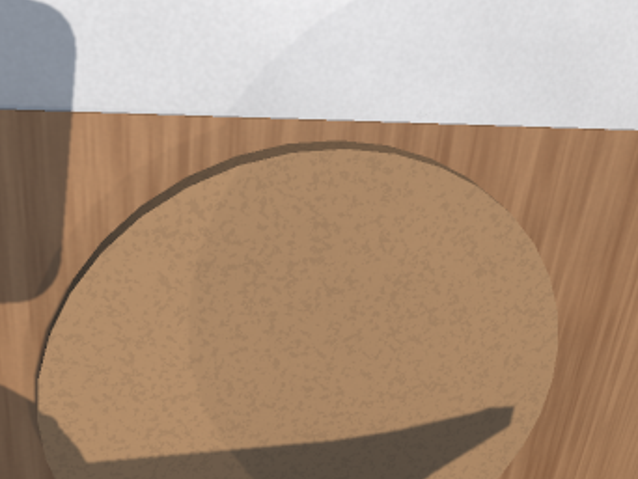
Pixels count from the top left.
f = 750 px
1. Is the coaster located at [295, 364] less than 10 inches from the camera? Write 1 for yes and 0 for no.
1
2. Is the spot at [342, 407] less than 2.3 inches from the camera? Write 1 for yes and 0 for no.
0
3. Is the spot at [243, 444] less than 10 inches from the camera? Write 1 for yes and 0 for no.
1
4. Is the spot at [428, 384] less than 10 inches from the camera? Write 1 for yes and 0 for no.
1
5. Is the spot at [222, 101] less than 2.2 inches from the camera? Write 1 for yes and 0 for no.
0
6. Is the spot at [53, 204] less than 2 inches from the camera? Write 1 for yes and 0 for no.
0
